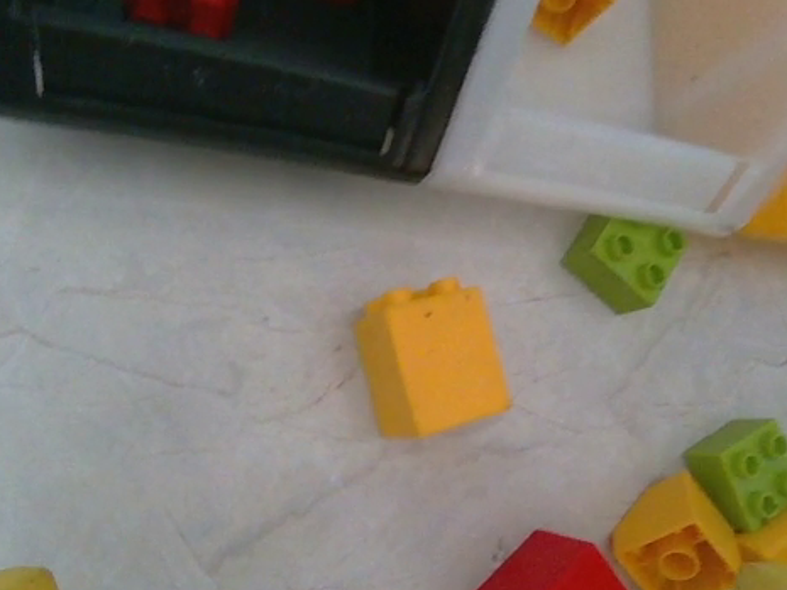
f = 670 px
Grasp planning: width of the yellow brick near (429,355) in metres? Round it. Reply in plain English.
The estimated width of the yellow brick near (429,355) is 0.04m.
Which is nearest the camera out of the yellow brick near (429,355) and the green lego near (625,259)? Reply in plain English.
Of the yellow brick near (429,355) and the green lego near (625,259), the lower depth value goes to the yellow brick.
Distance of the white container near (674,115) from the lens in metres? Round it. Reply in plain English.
The camera is separated from the white container near (674,115) by 0.26m.
